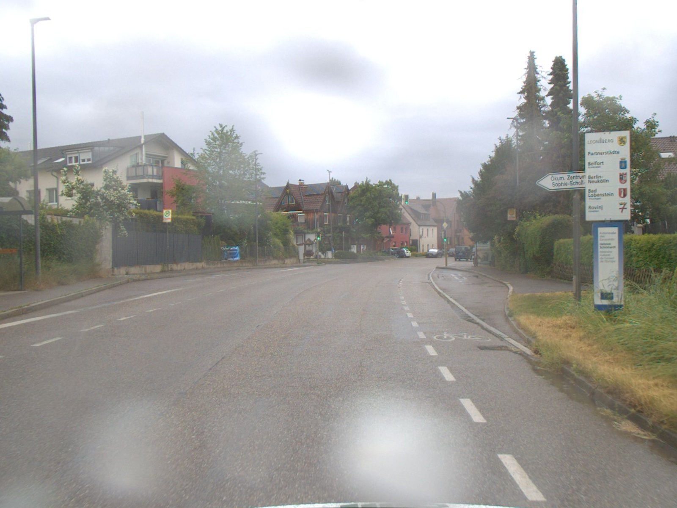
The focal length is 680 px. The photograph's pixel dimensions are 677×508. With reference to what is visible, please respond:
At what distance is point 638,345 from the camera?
786cm

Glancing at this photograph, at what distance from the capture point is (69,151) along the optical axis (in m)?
59.1

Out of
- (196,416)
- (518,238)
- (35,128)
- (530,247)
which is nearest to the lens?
(196,416)

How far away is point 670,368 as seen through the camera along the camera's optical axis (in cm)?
677

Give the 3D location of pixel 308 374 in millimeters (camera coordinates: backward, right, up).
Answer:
(-8763, -382, -1461)

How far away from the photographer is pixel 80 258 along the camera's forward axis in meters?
27.7

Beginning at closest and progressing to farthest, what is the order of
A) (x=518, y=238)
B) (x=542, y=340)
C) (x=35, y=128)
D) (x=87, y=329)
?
(x=542, y=340) → (x=87, y=329) → (x=35, y=128) → (x=518, y=238)

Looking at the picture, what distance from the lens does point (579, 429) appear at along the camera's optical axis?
19.8 ft

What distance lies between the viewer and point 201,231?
4415cm

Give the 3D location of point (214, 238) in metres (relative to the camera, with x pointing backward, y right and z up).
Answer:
(-47.32, -8.51, 1.00)

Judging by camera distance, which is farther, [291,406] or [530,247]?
[530,247]

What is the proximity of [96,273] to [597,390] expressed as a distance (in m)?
25.3

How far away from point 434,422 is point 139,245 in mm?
30310

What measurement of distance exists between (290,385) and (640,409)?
3.74 m

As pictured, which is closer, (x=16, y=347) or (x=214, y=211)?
(x=16, y=347)

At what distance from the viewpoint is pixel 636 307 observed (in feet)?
29.0

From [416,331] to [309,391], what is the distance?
5.88 metres

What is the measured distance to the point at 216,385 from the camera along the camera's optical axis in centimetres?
787

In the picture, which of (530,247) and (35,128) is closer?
(35,128)

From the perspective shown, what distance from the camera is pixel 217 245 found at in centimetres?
4732

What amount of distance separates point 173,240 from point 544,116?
26407 mm

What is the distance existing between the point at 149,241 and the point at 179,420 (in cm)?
3081

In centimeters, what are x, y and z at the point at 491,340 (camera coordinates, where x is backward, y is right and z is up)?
(-1198, 270, -145)
